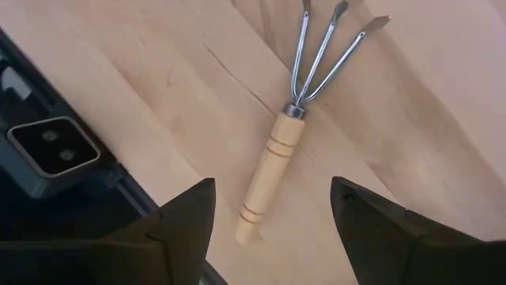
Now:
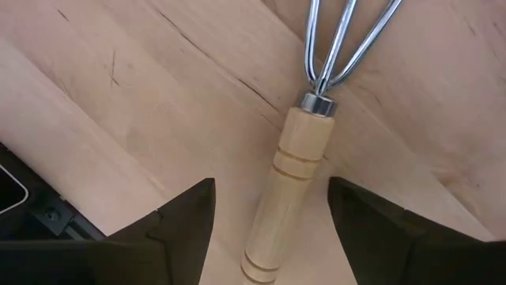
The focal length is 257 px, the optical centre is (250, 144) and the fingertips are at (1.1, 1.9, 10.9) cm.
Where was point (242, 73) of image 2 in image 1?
[252, 88]
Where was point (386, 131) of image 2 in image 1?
[337, 131]
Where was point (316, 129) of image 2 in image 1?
[294, 127]
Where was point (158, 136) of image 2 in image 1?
[193, 123]
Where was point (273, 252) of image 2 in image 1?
[262, 203]
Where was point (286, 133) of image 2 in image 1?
[276, 128]
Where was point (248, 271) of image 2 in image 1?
[245, 214]
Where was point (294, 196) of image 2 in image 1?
[279, 167]
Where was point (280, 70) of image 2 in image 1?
[275, 89]
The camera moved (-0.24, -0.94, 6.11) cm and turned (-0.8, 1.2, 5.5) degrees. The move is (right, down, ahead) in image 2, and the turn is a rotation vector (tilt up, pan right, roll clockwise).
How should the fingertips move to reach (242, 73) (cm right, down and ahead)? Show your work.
Match in image 1: (252, 88)
Lens distortion: small
Corrected for the turn = (252, 88) rotated by (0.8, -1.2, -5.5) degrees = (241, 85)
Disparity in y = 85 - 73 = 12 px
Pixels from centre = 85 - 144 = -59 px
Depth = (focal length * move down - pixels from centre * move ahead) / disparity = (257 * (-0.94) - (-59) * 6.11) / 12 = (-241.58 - (-360.49)) / 12 = 118.91 / 12 = 9.9 cm
Right of the camera = (x - centre x) * depth / focal length = (242 - 250) * 9.9 / 257 = -0.3 cm
Down from the camera = (y - centre y) * depth / focal length = (73 - 144) * 9.9 / 257 = -2.7 cm
Offset = (right, down, depth) - fingertips = (-0.3, -2.7, 9.9) - (1.1, 1.9, 10.9) = (-1.4, -4.6, -1.0) cm
Is that point where the fingertips would close? no
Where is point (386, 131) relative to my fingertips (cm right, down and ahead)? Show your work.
Match in image 1: (337, 131)
Lens distortion: small
Corrected for the turn = (337, 131) rotated by (0.8, -1.2, -5.5) degrees = (329, 120)
Disparity in x = 329 - 386 = -57 px
Pixels from centre = 329 - 250 = 79 px
Depth = (focal length * move right - pixels from centre * move ahead) / disparity = (257 * (-0.24) - 79 * 6.11) / (-57) = (-61.68 - 482.69) / (-57) = -544.37 / (-57) = 9.6 cm
Right of the camera = (x - centre x) * depth / focal length = (386 - 250) * 9.6 / 257 = 5.1 cm
Down from the camera = (y - centre y) * depth / focal length = (131 - 144) * 9.6 / 257 = -0.5 cm
Offset = (right, down, depth) - fingertips = (5.1, -0.5, 9.6) - (1.1, 1.9, 10.9) = (4.0, -2.4, -1.3) cm
Is that point where the fingertips would close? no
